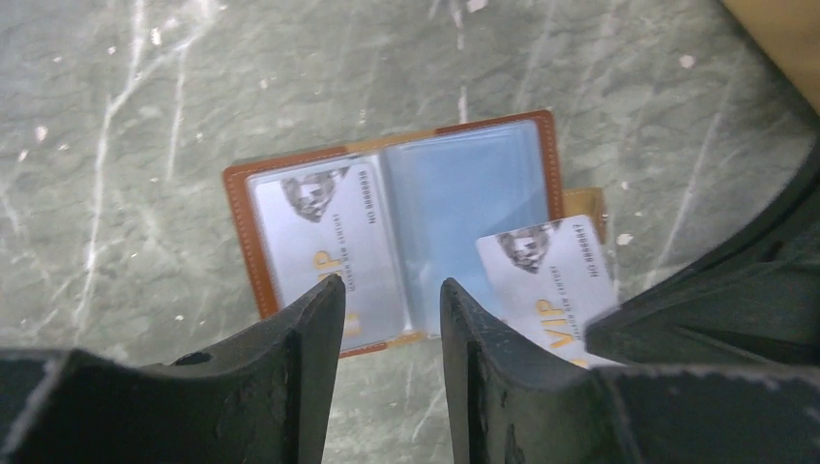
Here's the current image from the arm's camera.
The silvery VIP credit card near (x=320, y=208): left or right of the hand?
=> left
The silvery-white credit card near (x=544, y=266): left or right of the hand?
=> right
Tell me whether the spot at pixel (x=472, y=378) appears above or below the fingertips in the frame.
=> below
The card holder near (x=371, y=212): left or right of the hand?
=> left
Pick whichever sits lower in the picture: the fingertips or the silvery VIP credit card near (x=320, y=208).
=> the fingertips
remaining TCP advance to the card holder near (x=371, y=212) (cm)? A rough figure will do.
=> 5 centimeters
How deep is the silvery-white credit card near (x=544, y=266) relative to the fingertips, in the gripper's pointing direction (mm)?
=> 27 millimeters
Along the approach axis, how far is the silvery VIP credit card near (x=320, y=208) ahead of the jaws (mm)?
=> 52 millimeters
